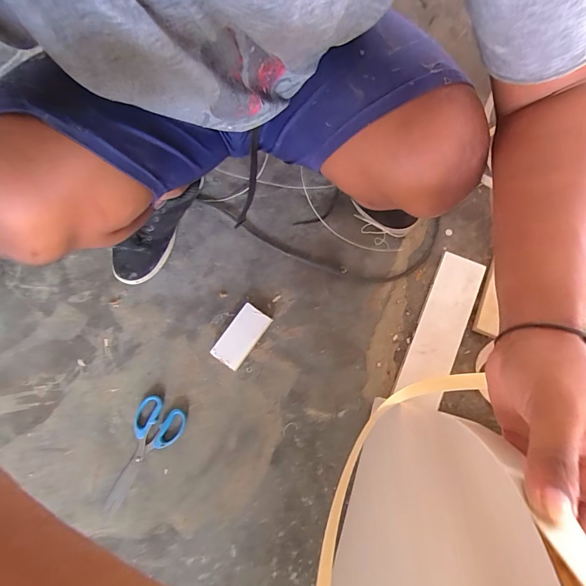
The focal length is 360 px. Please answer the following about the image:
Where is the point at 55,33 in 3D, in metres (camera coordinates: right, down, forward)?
(-0.126, -0.138, 0.191)

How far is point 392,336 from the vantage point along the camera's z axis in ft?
2.098

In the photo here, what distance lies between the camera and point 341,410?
0.606 metres

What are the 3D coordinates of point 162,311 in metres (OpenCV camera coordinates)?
(-0.244, 0.035, 0.669)

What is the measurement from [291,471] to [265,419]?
91 millimetres

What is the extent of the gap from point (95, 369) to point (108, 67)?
1.777ft

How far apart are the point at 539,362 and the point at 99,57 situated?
32.7 cm

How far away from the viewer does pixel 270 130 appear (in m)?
0.469

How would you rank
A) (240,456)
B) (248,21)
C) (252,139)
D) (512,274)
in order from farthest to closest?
(240,456), (252,139), (512,274), (248,21)

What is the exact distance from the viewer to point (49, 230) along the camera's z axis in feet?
0.995

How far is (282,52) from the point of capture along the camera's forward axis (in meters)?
0.254

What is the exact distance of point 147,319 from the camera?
0.667m

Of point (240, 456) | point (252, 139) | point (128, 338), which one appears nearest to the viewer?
point (252, 139)

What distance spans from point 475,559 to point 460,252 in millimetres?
568

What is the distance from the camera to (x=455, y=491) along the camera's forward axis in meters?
0.243

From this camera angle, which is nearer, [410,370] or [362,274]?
[410,370]

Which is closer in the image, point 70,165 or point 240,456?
point 70,165

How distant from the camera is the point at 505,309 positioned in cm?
26.6

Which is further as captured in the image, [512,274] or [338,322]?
[338,322]

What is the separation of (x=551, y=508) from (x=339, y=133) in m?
0.318

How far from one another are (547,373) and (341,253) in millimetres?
498

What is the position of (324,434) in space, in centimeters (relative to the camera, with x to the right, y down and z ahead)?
(5.2, 23.7, 60.0)

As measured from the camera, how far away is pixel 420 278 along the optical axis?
0.664 meters
